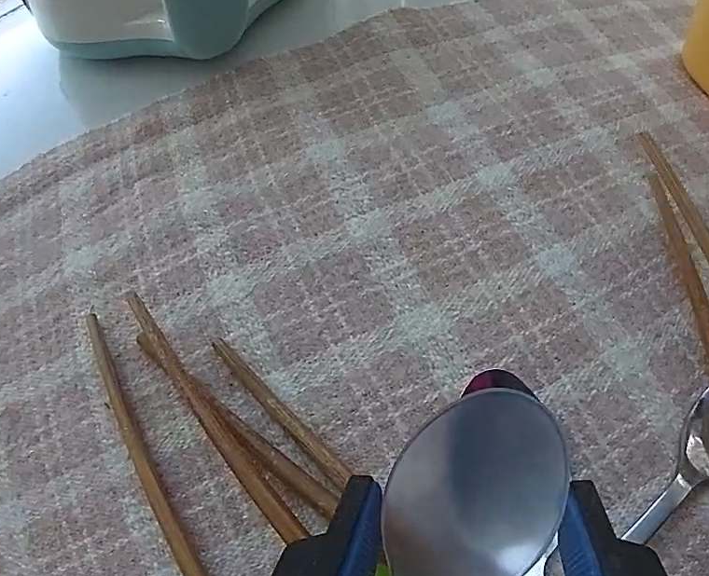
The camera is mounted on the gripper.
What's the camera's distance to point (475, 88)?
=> 22.3 centimeters
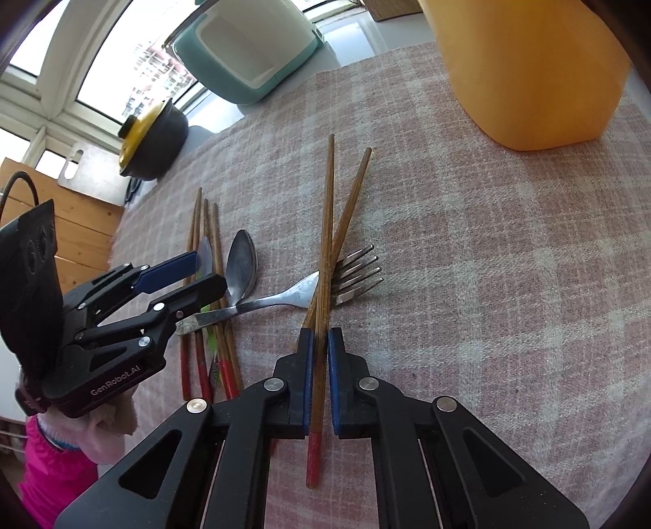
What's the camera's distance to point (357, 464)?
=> 11.1 centimeters
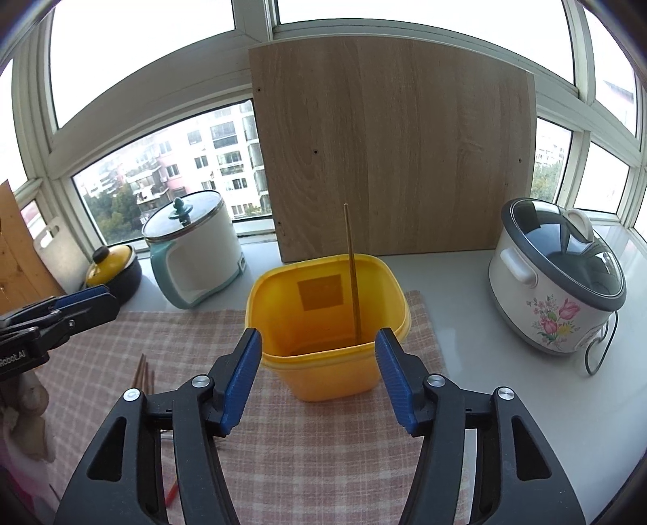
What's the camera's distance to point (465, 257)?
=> 45.1 centimeters
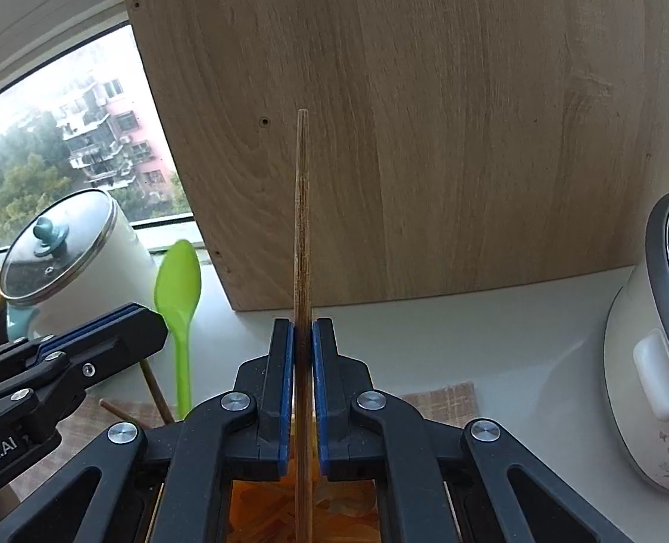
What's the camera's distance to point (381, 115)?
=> 25.9 centimeters
